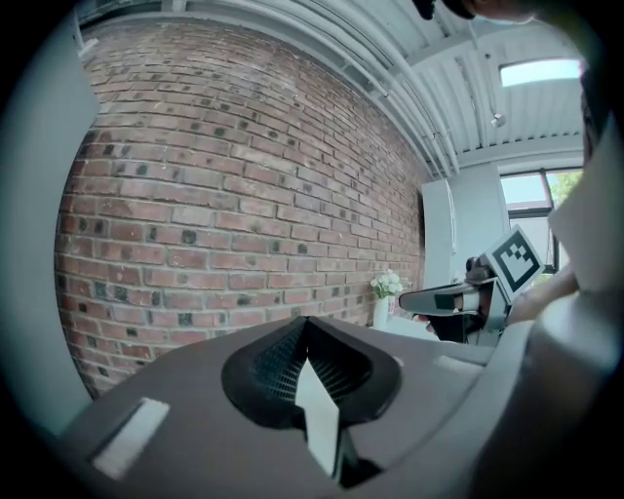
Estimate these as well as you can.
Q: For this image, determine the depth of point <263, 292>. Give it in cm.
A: about 45.6 cm
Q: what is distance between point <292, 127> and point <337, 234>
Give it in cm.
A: about 50.2 cm
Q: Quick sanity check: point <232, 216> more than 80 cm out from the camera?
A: no
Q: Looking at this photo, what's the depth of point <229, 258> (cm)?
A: about 40.0 cm
